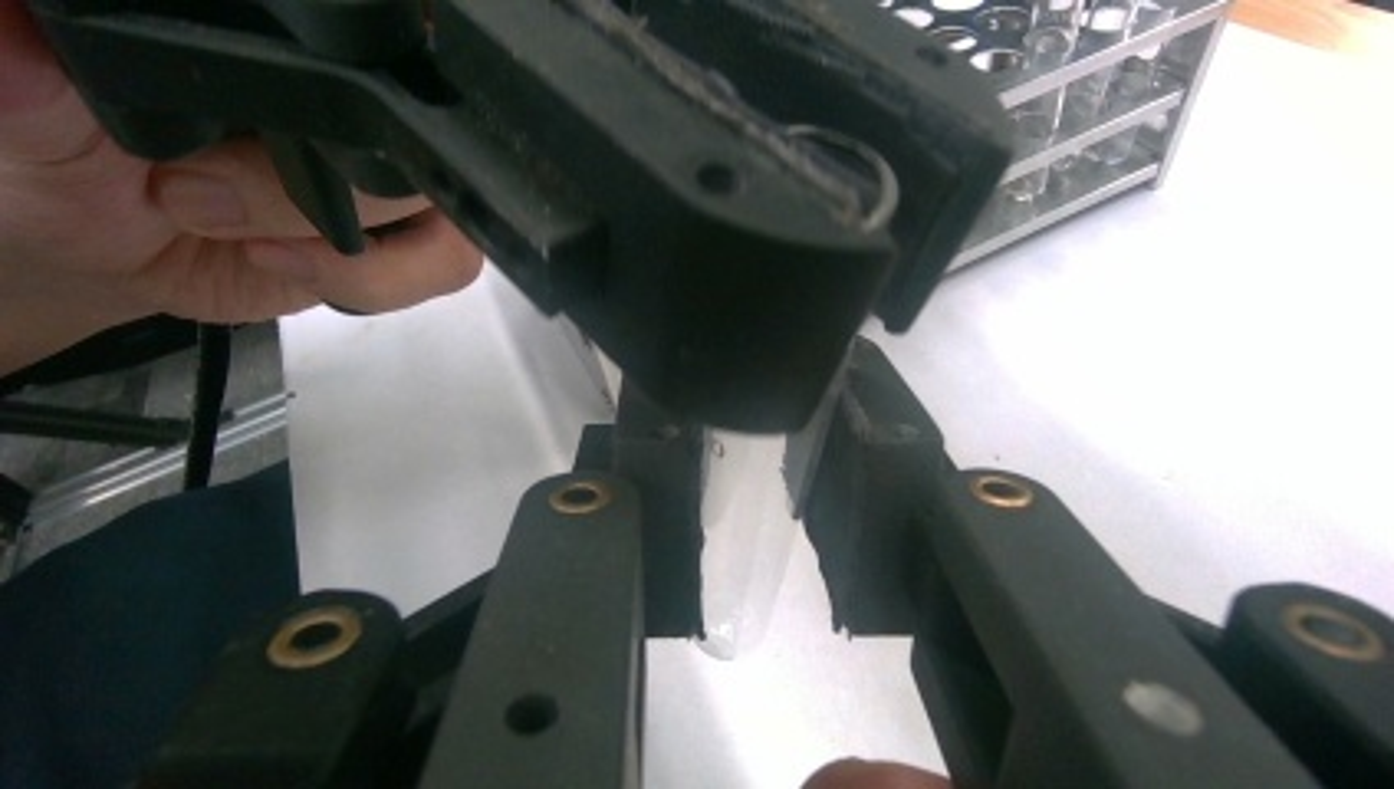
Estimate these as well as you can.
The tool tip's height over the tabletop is 0.100 meters.
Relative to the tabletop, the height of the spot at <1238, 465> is 0.000 meters.
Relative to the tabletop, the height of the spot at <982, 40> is 0.073 meters.
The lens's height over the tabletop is 0.190 meters.
